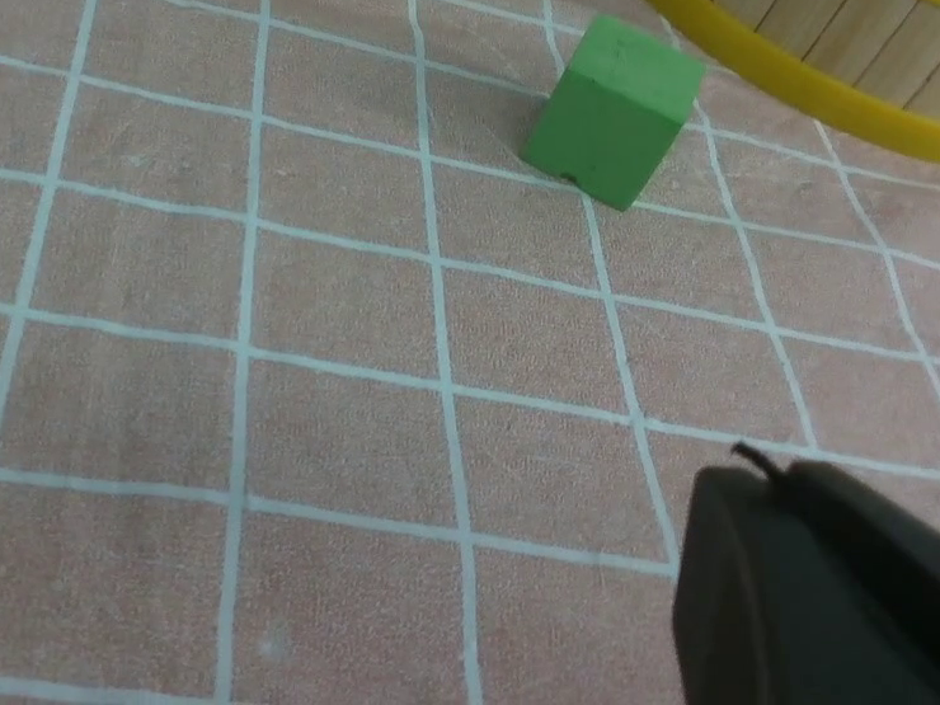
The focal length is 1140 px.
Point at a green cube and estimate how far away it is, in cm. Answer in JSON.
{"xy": [614, 116], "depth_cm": 30.7}
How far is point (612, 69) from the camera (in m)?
0.31
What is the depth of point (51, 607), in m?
0.20
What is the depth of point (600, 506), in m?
0.25
